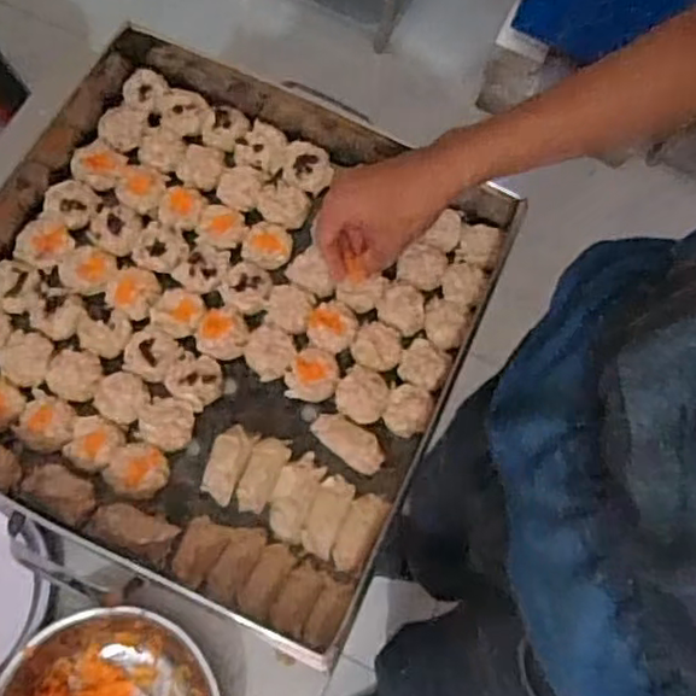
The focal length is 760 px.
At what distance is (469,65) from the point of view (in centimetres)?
187.1

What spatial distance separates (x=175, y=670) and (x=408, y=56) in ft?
5.238

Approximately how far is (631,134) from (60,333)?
0.480 m

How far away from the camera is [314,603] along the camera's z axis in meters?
0.606

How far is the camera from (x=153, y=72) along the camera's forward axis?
69.8 cm

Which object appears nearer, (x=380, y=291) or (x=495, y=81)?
(x=380, y=291)

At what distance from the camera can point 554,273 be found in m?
1.526

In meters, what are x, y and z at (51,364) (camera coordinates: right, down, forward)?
(-0.248, 0.012, 0.635)

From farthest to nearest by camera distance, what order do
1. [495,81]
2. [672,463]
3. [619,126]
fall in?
[495,81]
[619,126]
[672,463]

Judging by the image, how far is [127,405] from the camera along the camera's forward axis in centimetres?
63.0

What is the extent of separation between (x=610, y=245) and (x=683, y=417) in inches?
10.16

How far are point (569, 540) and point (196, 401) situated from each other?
1.035 feet

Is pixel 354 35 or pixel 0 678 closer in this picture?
pixel 0 678

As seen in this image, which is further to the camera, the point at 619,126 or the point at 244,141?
the point at 244,141

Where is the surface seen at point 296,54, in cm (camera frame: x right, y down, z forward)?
(-12.9, -72.6, 181.2)

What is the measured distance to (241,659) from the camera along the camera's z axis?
0.603 m

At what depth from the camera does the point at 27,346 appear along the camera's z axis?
636mm

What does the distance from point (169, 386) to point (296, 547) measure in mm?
167

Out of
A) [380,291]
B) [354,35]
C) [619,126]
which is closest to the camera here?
[619,126]

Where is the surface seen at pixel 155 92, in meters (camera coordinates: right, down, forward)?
(-0.184, -0.245, 0.700)

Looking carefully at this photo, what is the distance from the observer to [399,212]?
0.571 meters

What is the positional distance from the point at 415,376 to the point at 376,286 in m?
0.087

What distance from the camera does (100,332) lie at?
2.119 ft
